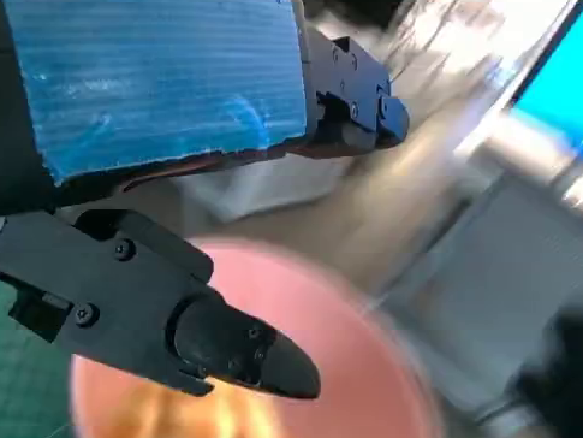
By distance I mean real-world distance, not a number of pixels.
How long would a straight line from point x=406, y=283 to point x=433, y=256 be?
The 3D distance between point x=406, y=283 and point x=433, y=256 comes to 10 cm.
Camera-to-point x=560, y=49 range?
The distance from the camera to point x=560, y=49 comes out to 101 cm.
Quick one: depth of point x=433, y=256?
The z-distance from the camera to point x=433, y=256 is 96 cm.
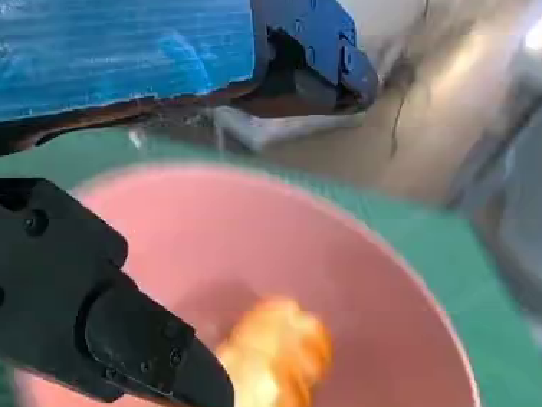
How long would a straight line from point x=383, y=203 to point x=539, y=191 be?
The 3D distance between point x=383, y=203 and point x=539, y=191 comes to 60 cm.
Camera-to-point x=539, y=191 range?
The distance from the camera to point x=539, y=191 comes out to 100 cm.
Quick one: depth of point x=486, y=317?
The z-distance from the camera to point x=486, y=317 is 46 cm.
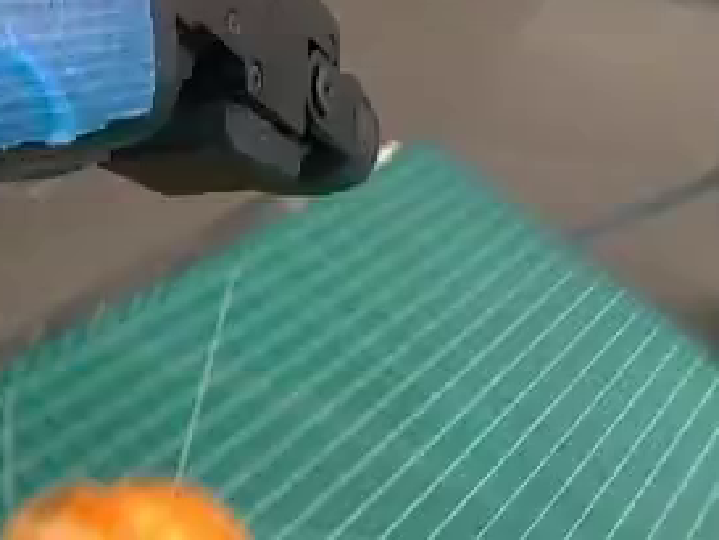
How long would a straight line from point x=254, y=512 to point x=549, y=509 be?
The 3D distance between point x=254, y=512 and point x=549, y=509 comes to 10 cm.
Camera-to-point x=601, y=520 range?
The distance from the camera to point x=601, y=520 comes out to 34 cm.
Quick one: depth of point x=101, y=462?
The z-distance from the camera to point x=101, y=462 is 27 cm.
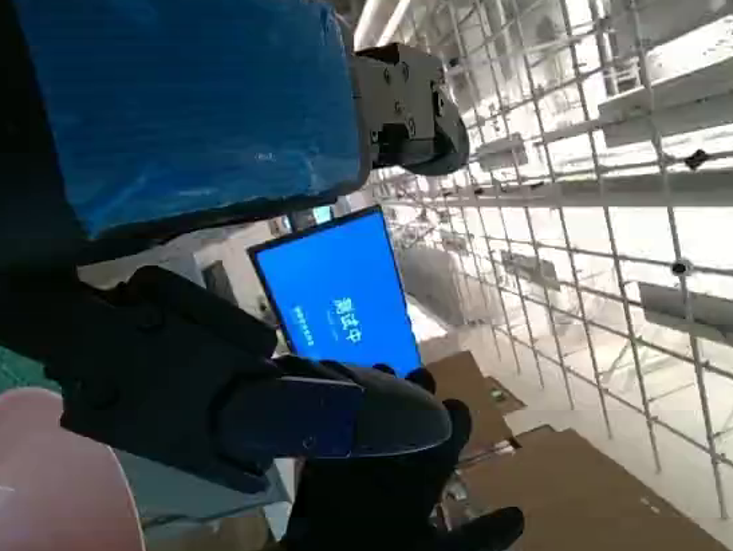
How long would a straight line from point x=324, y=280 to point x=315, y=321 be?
The 3D distance between point x=324, y=280 and point x=315, y=321 comes to 12 cm.
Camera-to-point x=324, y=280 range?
The distance from the camera to point x=324, y=280 comes out to 142 cm.
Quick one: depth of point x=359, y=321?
The z-distance from the camera to point x=359, y=321 is 149 cm.
